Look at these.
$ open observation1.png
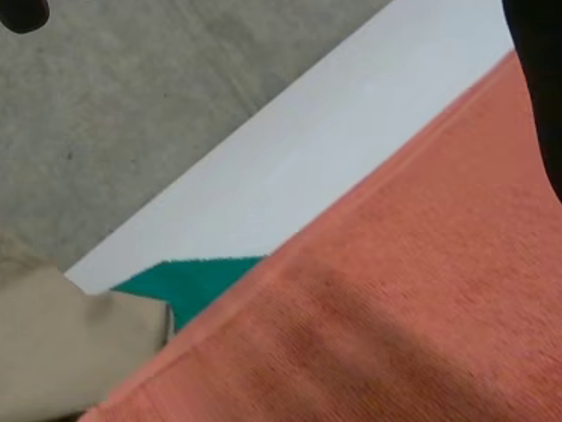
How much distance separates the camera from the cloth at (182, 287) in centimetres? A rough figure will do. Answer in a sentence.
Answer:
The distance between the lens and the cloth at (182, 287) is 42 centimetres.
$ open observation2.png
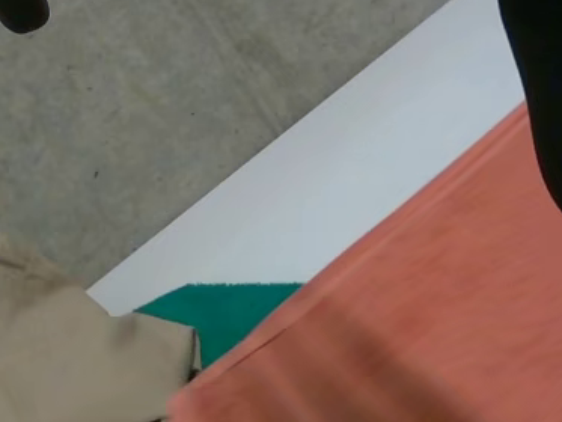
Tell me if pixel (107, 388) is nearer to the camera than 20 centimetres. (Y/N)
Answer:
N
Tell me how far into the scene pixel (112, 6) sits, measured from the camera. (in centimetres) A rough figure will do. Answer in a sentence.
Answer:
From the viewpoint of this photo, pixel (112, 6) is 62 centimetres away.
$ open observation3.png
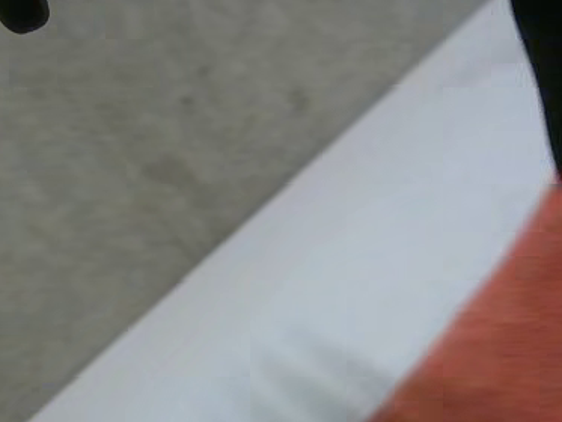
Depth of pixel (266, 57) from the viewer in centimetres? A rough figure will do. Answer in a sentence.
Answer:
The distance from the camera to pixel (266, 57) comes out to 68 centimetres.
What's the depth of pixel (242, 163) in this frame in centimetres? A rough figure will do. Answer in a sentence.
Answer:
Looking through the camera, pixel (242, 163) is about 68 centimetres away.
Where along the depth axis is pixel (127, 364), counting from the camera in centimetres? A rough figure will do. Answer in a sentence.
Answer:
The z-distance from the camera to pixel (127, 364) is 55 centimetres.
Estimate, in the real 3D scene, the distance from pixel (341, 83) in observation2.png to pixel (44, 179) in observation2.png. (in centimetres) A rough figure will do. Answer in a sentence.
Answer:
The estimated distance from pixel (44, 179) in observation2.png to pixel (341, 83) in observation2.png is 38 centimetres.
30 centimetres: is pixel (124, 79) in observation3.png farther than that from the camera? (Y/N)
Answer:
Y
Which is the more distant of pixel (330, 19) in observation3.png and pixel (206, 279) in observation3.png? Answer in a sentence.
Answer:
Of pixel (330, 19) in observation3.png and pixel (206, 279) in observation3.png, the camera is farther from pixel (330, 19) in observation3.png.
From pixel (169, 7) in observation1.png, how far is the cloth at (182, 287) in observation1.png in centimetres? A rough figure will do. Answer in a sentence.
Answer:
Measured point to point, pixel (169, 7) in observation1.png and the cloth at (182, 287) in observation1.png are 38 centimetres apart.
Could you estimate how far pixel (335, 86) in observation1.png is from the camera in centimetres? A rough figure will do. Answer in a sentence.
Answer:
The depth of pixel (335, 86) in observation1.png is 63 centimetres.
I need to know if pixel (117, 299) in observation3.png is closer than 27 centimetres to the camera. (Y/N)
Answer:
N
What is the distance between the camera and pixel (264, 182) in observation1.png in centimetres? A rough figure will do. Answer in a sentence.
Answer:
Looking through the camera, pixel (264, 182) in observation1.png is about 53 centimetres away.
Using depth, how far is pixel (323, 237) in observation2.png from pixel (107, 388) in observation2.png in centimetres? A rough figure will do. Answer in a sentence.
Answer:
The straight-line distance between pixel (323, 237) in observation2.png and pixel (107, 388) in observation2.png is 19 centimetres.
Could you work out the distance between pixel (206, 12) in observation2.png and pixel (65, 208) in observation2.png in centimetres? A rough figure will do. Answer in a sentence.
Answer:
The 3D distance between pixel (206, 12) in observation2.png and pixel (65, 208) in observation2.png comes to 28 centimetres.
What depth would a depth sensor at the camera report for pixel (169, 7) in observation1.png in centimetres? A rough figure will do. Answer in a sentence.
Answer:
Looking through the camera, pixel (169, 7) in observation1.png is about 66 centimetres away.
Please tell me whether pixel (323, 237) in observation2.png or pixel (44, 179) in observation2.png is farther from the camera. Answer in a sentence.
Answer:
Of pixel (323, 237) in observation2.png and pixel (44, 179) in observation2.png, the more distant from the viewpoint is pixel (44, 179) in observation2.png.
